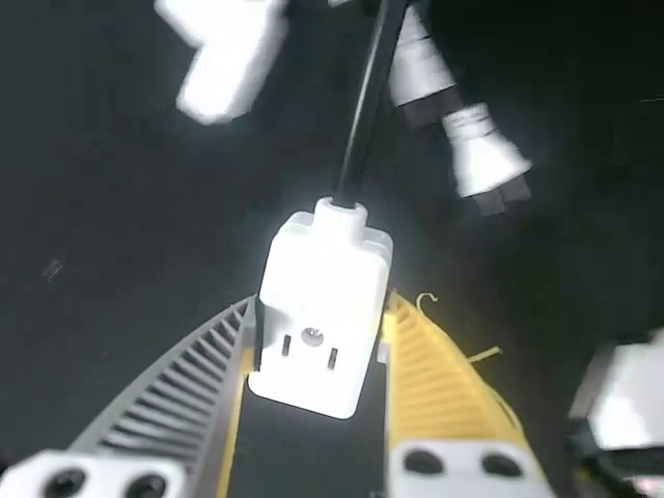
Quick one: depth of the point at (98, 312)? 330 millimeters.
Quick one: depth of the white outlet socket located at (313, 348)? 135 millimeters.
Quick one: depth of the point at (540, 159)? 223 millimeters.
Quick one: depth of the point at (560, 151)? 220 millimeters.
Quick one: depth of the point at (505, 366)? 261 millimeters.
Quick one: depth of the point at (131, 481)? 70 millimeters.
